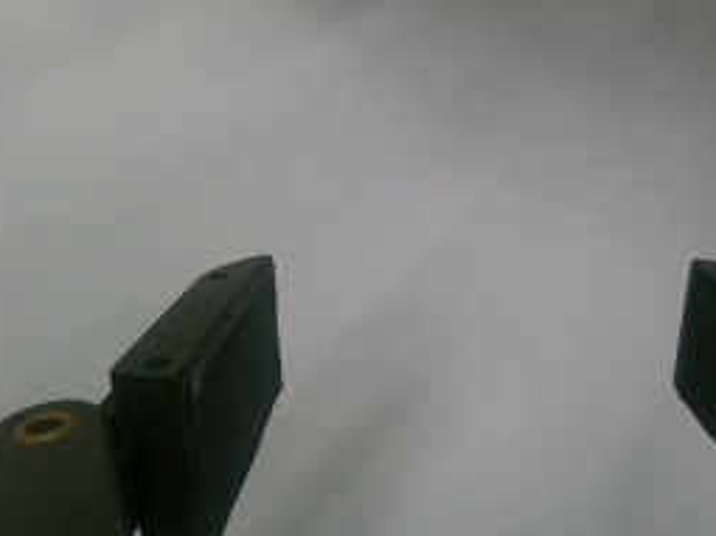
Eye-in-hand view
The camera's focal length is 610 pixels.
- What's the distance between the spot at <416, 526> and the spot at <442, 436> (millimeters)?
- About 24 millimeters.
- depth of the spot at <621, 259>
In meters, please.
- Close to 0.200 meters.
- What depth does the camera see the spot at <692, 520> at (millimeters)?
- The depth is 156 millimeters.
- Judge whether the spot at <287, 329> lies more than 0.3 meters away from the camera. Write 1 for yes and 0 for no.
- 0
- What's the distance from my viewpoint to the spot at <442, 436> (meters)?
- The camera is 0.162 meters from the spot at <442, 436>.
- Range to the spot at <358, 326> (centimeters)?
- Close to 17.6 centimeters.
